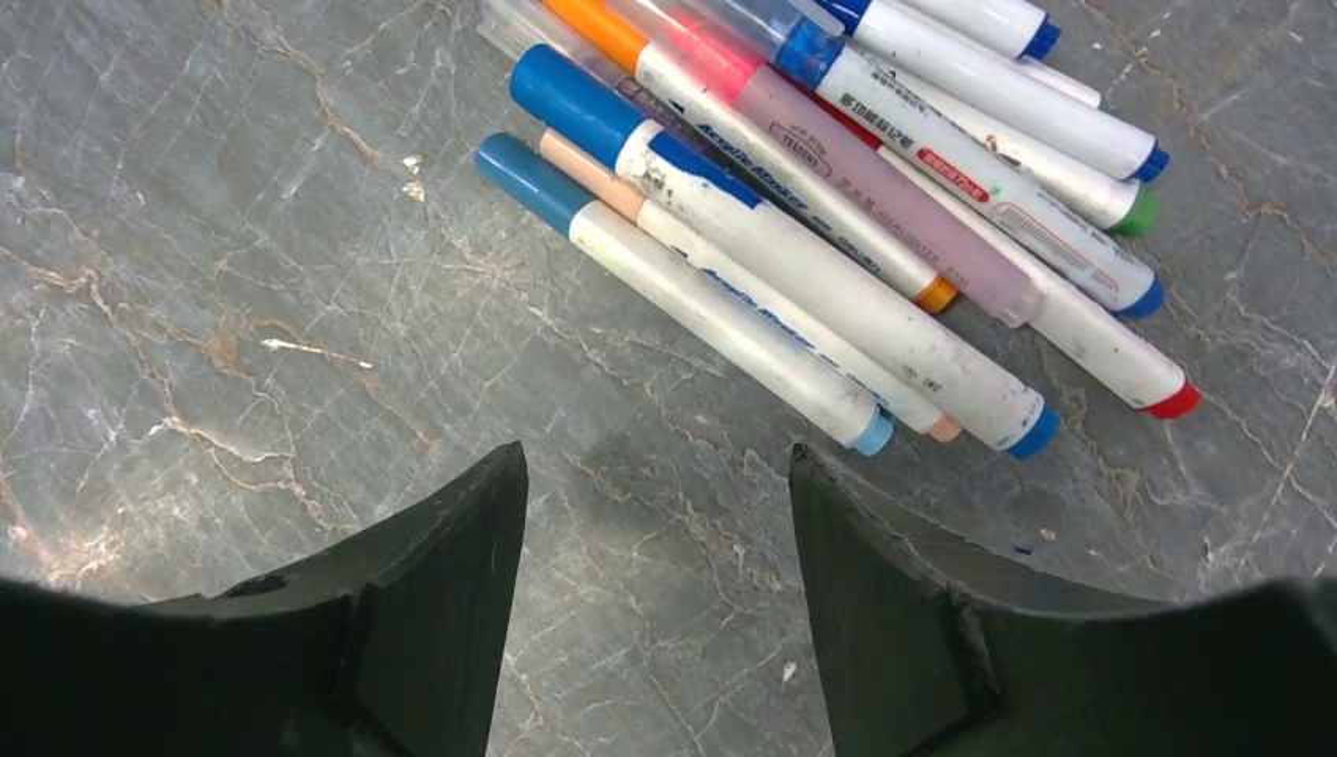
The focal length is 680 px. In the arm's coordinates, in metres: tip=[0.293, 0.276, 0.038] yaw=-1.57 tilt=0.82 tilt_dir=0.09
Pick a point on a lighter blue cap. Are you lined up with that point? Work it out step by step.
Lighter blue cap: pixel (528, 182)
Spot straight below the gripper: (670, 437)
Offset right in the image ≈ -0.033 m
Offset up in the image ≈ 0.063 m
Image right, in the arm's axes = (cos(yaw), sin(yaw)) = (cos(-1.57), sin(-1.57)) = (0.001, -1.000)
Image up, in the arm's axes = (-sin(yaw), cos(yaw)) = (1.000, 0.001)
Move = offset right × image right + offset up × image up = -0.033 × (0.001, -1.000) + 0.063 × (1.000, 0.001) = (0.063, 0.033) m
New position = tip + move = (0.293, 0.276) + (0.063, 0.033) = (0.356, 0.309) m
Distance to move = √(0.063² + 0.033²) = 0.071 m
Lined up (within 0.02 m)? 0.071 ≥ 0.02, so no
